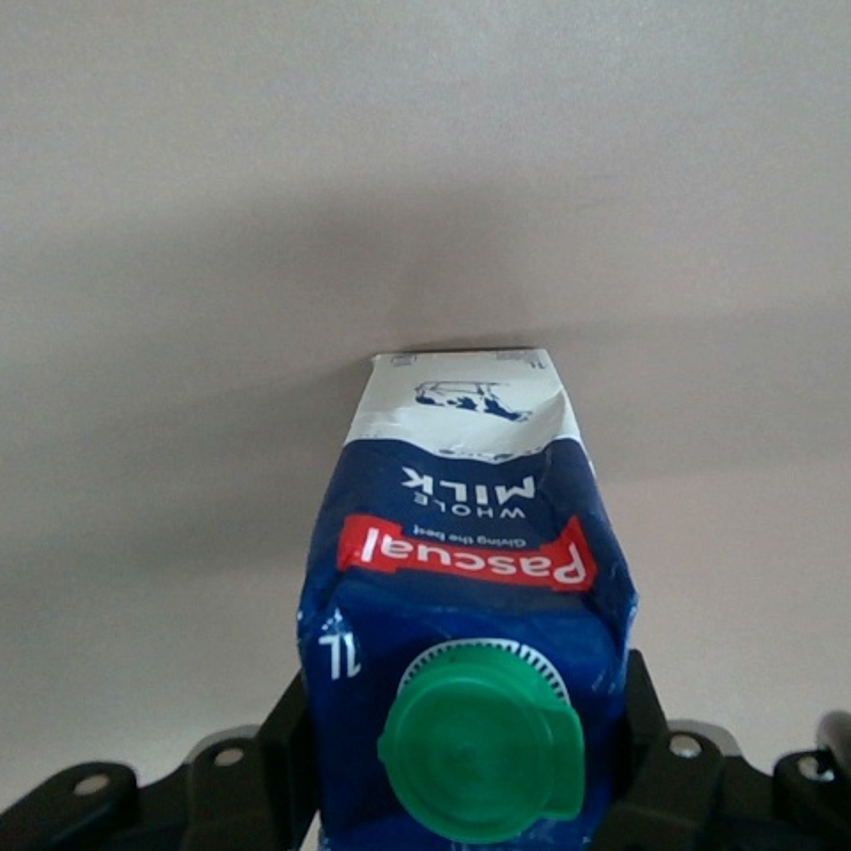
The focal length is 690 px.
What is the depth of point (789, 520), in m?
0.357
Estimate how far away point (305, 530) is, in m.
0.334
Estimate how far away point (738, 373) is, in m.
0.321
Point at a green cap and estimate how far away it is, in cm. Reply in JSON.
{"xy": [479, 743], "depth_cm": 11.1}
